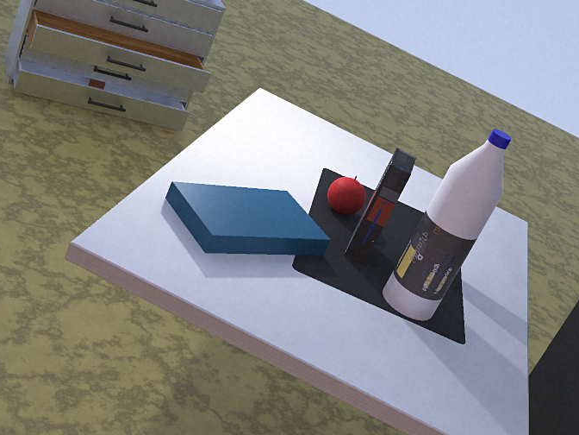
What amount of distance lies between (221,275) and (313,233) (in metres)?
0.211

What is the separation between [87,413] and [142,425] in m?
0.119

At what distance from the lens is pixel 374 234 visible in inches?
56.58

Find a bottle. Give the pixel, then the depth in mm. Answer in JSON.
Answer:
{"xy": [448, 230], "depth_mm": 1306}

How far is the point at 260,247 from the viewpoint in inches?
52.94

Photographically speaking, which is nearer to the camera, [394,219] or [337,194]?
[337,194]

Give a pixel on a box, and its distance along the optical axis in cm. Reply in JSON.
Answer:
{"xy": [380, 205], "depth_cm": 141.7}

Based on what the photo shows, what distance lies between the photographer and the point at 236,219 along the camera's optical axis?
4.425 ft

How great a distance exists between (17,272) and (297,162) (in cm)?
86.4

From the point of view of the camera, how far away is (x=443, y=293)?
53.90 inches

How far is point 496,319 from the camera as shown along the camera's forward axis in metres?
1.488

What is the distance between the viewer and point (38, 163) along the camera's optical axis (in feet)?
8.829

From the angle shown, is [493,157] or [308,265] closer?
[493,157]

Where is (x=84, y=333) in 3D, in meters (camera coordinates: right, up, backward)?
(-0.479, -0.270, -2.103)

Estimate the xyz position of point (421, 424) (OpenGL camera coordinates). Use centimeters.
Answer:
(17.1, -26.8, -115.2)

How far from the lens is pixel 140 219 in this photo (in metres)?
1.303

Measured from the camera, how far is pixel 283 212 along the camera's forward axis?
4.700 feet

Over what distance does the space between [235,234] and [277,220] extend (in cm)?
11.1

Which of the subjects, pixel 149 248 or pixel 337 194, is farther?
pixel 337 194
